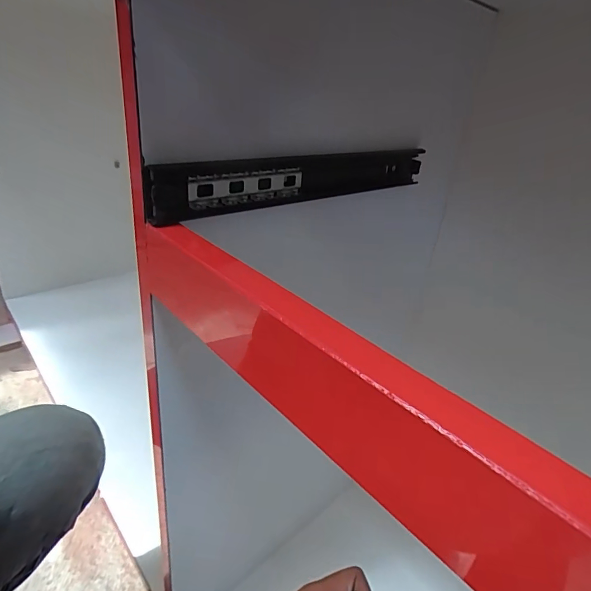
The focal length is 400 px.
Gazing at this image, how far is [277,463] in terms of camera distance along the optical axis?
60.3 cm

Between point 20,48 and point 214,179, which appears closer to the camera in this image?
point 214,179

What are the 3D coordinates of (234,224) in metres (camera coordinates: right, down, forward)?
(-0.044, -0.051, 0.288)

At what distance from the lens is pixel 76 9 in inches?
27.89

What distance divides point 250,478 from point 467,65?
2.035 feet

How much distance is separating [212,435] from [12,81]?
34.59 inches

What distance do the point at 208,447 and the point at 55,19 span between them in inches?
32.34

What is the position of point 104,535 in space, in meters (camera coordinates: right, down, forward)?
(-0.315, 0.396, 0.685)

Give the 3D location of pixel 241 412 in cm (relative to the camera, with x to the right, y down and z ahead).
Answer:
(-7.8, 17.1, 59.6)

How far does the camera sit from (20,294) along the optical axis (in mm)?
1117

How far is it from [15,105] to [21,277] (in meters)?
0.46

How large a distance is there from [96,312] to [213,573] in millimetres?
704

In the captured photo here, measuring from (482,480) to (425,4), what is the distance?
0.40 m

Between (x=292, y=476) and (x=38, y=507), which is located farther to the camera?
(x=292, y=476)

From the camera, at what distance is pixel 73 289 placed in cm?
113.4

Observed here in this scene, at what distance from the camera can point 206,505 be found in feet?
1.92

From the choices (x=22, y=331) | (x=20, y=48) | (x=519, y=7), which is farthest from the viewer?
(x=22, y=331)

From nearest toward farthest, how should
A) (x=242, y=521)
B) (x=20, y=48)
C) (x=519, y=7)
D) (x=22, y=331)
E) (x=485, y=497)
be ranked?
1. (x=485, y=497)
2. (x=519, y=7)
3. (x=242, y=521)
4. (x=20, y=48)
5. (x=22, y=331)

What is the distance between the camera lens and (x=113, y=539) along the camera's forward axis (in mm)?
682

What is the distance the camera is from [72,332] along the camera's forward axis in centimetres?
96.3

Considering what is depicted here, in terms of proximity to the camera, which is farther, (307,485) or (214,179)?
(307,485)

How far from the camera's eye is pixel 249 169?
0.903 feet

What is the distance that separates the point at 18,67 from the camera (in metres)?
0.84
